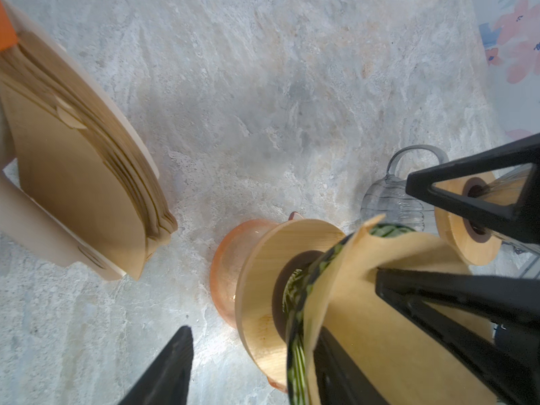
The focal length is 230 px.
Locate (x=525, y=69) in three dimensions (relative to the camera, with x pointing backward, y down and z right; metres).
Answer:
(-0.525, -0.262, 0.539)

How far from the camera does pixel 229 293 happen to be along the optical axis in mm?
224

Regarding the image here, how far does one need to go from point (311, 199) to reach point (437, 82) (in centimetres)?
34.8

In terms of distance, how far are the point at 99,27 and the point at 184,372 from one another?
0.867 ft

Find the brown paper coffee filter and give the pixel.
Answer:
[375, 316]

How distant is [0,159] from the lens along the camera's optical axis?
14.2 centimetres

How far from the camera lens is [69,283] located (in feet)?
0.556

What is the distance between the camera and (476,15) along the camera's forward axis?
514 millimetres

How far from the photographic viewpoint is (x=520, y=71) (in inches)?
20.92

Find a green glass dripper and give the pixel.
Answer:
(298, 308)

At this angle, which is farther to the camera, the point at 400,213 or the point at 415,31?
the point at 415,31

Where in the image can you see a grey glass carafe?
(392, 200)

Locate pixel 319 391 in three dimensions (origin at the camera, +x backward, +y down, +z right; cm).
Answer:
(-8.4, 6.6, 1.8)

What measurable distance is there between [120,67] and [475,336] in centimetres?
29.5

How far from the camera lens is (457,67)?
0.463m

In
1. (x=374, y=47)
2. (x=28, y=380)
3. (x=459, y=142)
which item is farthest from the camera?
(x=459, y=142)

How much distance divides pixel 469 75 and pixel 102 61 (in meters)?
0.624

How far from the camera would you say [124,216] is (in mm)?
151

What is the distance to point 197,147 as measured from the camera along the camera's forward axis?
0.226 metres

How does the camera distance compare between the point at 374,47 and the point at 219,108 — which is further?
the point at 374,47
